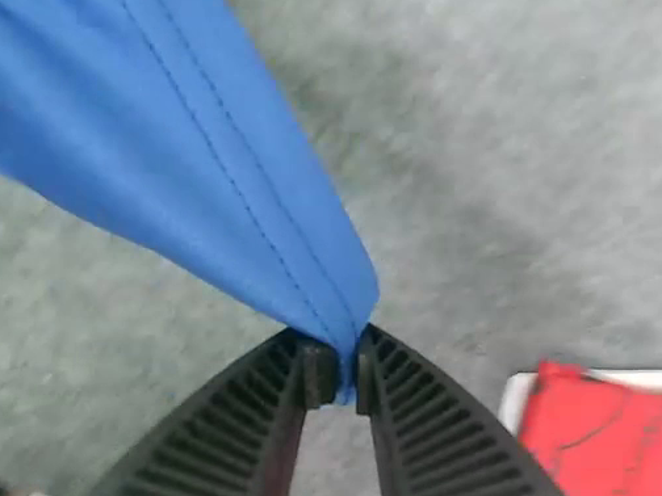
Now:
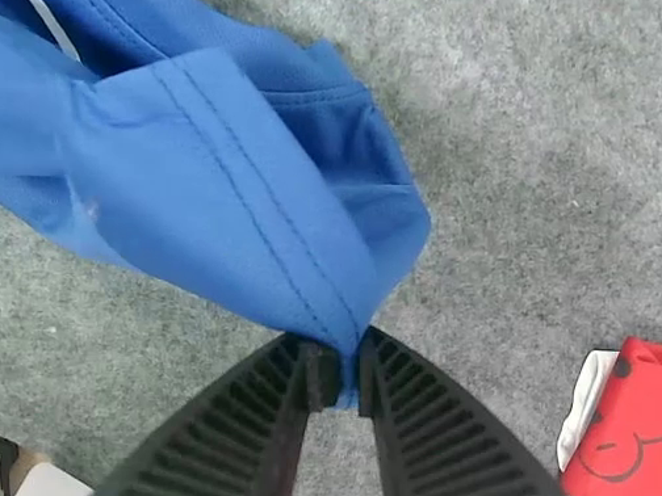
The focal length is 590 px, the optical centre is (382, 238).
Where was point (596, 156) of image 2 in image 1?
[504, 209]
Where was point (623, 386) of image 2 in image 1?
[541, 401]
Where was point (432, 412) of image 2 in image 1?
on the gripper
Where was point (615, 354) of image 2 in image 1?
[533, 375]
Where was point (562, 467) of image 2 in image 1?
hidden
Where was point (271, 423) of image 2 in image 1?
on the gripper
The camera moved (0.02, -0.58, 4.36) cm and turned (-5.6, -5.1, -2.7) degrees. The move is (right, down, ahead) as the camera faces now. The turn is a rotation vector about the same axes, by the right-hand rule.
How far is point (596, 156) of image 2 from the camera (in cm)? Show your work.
Match in image 1: (504, 209)
Lens distortion: small
Without the rotation = (504, 209) rotated by (5.6, 5.1, 2.7) degrees = (564, 157)
Shift in x = 564 − 596 = -32 px
Pixels from centre = 564 − 382 = 182 px
Depth = (focal length × move right − pixels from centre × move ahead) ÷ shift = (590 × 0.02 − 182 × 4.36) ÷ (-32) = (11.8 − 793.52) ÷ (-32) = -781.72 ÷ (-32) = 24.4 cm
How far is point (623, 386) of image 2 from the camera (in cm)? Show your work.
Match in image 1: (541, 401)
Lens distortion: small
Without the rotation = (541, 401) rotated by (5.6, 5.1, 2.7) degrees = (588, 352)
Shift in x = 588 − 623 = -35 px
Pixels from centre = 588 − 382 = 206 px
Depth = (focal length × move right − pixels from centre × move ahead) ÷ shift = (590 × 0.02 − 206 × 4.36) ÷ (-35) = (11.8 − 898.16) ÷ (-35) = -886.36 ÷ (-35) = 25.3 cm
